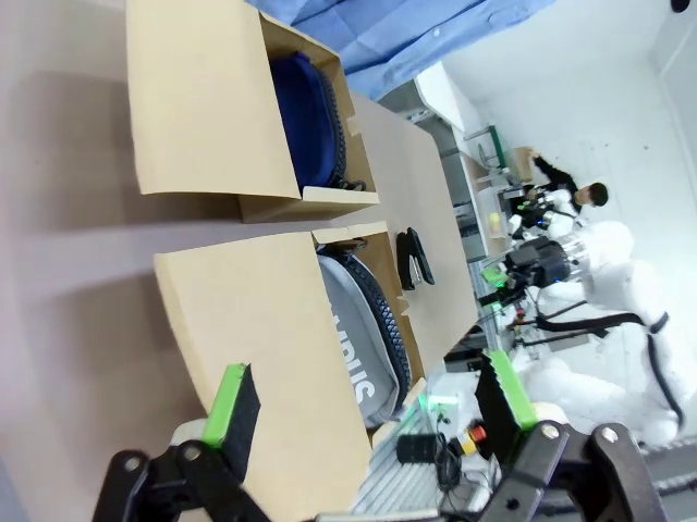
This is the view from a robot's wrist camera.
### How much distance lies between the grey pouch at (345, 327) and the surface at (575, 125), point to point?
~3116 millimeters.

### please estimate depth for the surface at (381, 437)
~432 millimeters.

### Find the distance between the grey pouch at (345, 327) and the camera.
~412 millimeters.

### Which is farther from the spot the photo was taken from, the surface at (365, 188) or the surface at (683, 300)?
The surface at (683, 300).

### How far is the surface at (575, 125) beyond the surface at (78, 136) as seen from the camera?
~2376 millimeters.

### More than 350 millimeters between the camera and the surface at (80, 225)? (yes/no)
No.

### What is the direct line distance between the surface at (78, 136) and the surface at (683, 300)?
~3584 millimeters.

